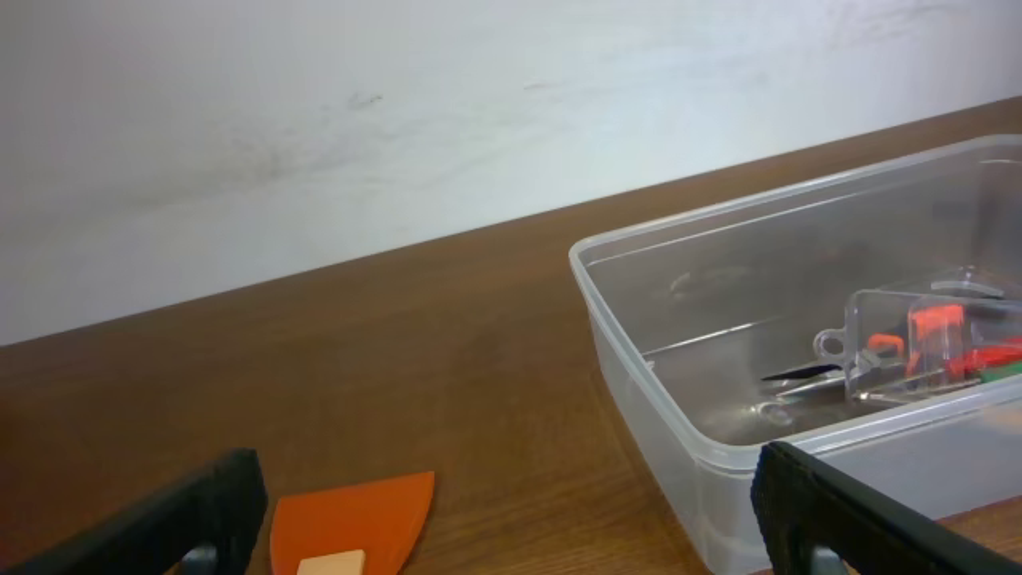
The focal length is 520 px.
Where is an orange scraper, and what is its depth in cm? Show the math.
Location: (368, 516)
Edge pixels: (270, 546), (424, 520)
Apparent size = sqrt((424 - 270)^2 + (546 - 520)^2) = 156 px
Real size ≈ 8.5 cm
Depth = focal length * real size / apparent size = 520 * 8.5 / 156 = 28.3 cm
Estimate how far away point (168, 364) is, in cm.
49.0
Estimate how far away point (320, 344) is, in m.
0.472
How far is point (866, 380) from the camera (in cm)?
31.4
